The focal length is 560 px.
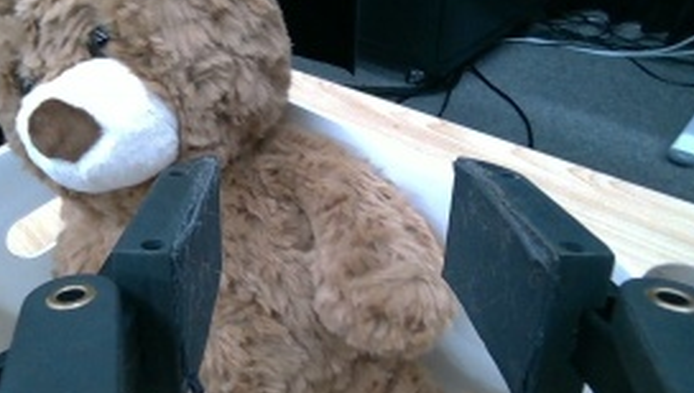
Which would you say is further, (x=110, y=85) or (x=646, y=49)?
(x=646, y=49)

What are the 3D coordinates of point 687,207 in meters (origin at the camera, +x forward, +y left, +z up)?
(0.410, -0.235, -0.008)

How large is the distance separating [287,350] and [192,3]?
139 mm

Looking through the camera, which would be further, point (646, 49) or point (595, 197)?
point (646, 49)

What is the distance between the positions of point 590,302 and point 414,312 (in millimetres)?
127

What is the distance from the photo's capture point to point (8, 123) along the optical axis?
211mm

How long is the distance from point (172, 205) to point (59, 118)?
11.7 cm

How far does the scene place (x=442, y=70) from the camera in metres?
1.635

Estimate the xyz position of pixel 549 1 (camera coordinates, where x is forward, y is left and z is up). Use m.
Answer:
(1.952, -0.686, 0.668)

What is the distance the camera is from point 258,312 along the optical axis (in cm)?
22.2

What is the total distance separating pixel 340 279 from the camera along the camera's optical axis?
0.205m

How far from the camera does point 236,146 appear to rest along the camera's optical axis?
0.729 feet

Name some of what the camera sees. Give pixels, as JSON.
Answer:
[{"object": "bear", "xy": [197, 146]}]

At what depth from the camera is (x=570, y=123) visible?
5.103 ft

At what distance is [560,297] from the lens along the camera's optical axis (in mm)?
79

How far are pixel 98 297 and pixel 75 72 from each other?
138 millimetres

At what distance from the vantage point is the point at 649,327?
0.226ft

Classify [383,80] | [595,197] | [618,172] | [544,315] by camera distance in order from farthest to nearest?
[383,80]
[618,172]
[595,197]
[544,315]
